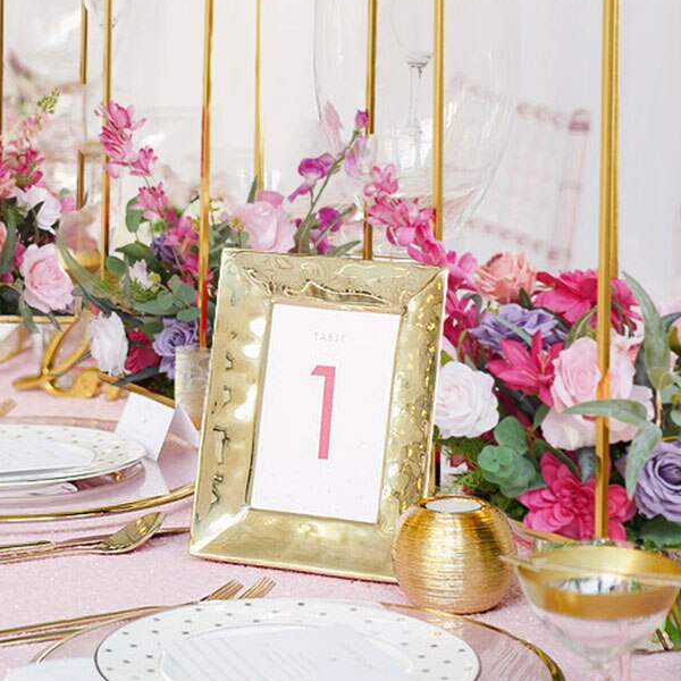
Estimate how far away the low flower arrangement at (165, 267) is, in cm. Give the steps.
Opposite edges: (60, 246), (359, 244)
Physical size ~ 30.1 cm
Size in pixels = sqrt((359 - 60)**2 + (246 - 244)**2) = 299 px
Focal length ~ 1790 px
Distance from the camera = focal length * physical size / size in pixels = 1790 * 30.1 / 299 = 180.2 cm
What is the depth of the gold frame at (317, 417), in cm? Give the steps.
Opposite edges: (334, 257), (304, 572)
Physical size ~ 23.9 cm
Size in pixels = sqrt((334 - 304)**2 + (572 - 257)**2) = 316 px
Distance from the camera = focal length * physical size / size in pixels = 1790 * 23.9 / 316 = 135.4 cm
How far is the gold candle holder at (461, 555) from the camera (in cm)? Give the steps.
Opposite edges: (391, 550), (515, 550)
Physical size ~ 8.3 cm
Size in pixels = 515 - 391 = 124 px
Distance from the camera = focal length * physical size / size in pixels = 1790 * 8.3 / 124 = 119.8 cm
